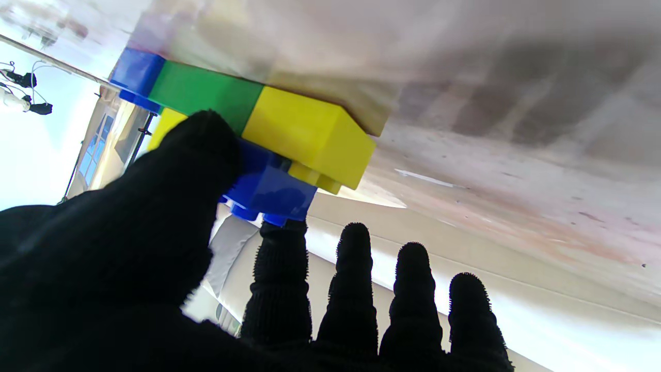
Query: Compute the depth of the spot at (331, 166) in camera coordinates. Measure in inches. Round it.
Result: approx. 3 in
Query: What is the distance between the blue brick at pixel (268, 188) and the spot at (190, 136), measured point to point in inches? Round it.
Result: approx. 1 in
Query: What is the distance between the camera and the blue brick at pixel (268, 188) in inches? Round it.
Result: approx. 3 in
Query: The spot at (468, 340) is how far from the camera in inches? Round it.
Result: approx. 4 in
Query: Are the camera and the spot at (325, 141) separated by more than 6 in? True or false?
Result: false
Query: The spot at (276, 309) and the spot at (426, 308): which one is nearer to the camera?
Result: the spot at (276, 309)
